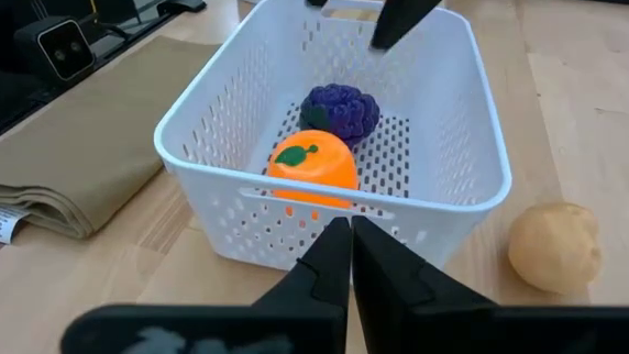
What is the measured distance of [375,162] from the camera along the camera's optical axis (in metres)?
0.26

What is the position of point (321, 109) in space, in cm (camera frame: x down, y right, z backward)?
(-4.4, 0.5, -23.3)

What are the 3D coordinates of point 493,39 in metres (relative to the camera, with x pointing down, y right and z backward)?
(-0.159, 0.206, -0.407)

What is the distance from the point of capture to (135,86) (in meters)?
0.30

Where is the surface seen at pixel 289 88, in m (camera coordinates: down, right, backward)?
(-0.076, -0.021, -0.307)

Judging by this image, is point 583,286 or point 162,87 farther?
point 162,87

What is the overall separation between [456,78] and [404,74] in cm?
6.1

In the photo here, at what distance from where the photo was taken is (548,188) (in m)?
0.25

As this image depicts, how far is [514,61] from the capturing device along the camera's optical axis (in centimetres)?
37.3

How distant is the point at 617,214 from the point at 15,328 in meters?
0.35

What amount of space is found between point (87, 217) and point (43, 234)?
0.04 meters

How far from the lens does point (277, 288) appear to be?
0.06 m

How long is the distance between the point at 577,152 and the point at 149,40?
1.358ft

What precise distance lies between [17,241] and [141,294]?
8.9cm

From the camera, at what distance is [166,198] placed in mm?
232

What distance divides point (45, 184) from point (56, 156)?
3.8cm

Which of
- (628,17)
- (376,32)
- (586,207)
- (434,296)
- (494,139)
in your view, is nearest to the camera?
(434,296)

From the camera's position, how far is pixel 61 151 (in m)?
0.24

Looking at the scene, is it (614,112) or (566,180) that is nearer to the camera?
(566,180)

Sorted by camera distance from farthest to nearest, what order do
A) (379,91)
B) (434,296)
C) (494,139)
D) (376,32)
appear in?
(379,91), (376,32), (494,139), (434,296)

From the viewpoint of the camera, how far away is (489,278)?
19.8 cm

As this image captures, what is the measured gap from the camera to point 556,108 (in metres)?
0.31

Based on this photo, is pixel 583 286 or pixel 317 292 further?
pixel 583 286
